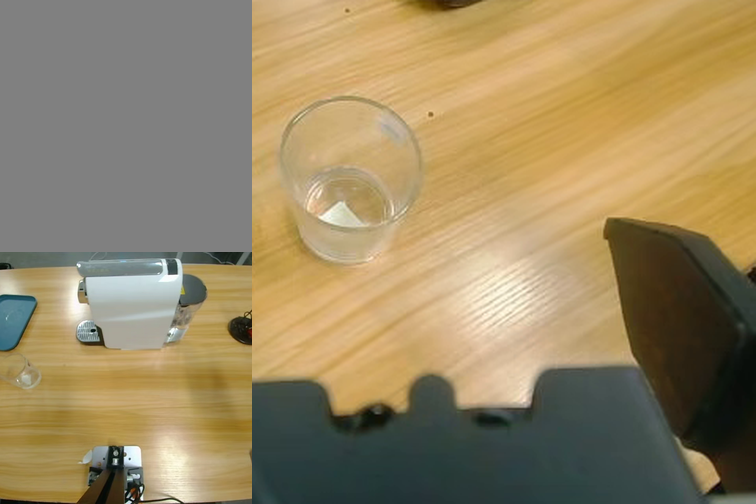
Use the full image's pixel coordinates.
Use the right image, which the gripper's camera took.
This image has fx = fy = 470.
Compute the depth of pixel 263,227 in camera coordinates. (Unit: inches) 10.9
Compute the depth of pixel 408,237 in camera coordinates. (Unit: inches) 12.2
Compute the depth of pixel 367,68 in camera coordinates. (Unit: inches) 13.0
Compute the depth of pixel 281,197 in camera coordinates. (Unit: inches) 11.2
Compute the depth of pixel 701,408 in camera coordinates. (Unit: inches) 3.5
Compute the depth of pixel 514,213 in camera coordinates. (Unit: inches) 13.5
